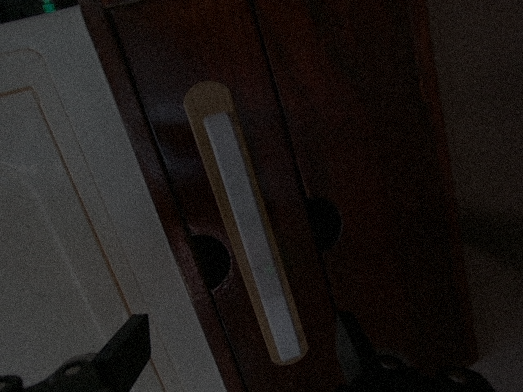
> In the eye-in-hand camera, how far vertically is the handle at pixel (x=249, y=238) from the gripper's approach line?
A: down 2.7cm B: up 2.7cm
B
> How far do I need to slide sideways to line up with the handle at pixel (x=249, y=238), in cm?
Right 0.4cm.
